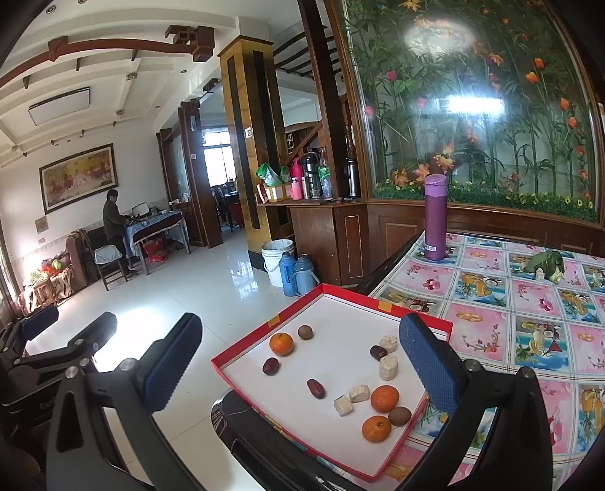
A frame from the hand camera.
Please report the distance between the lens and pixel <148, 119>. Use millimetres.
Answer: 3619 millimetres
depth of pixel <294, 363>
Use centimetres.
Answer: 30.1 centimetres
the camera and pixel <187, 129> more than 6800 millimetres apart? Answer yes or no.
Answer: no
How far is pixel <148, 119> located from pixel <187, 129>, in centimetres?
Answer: 176.3 centimetres
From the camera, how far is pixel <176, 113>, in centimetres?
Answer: 321.9 centimetres
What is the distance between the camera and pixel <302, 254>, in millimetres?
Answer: 1932 millimetres
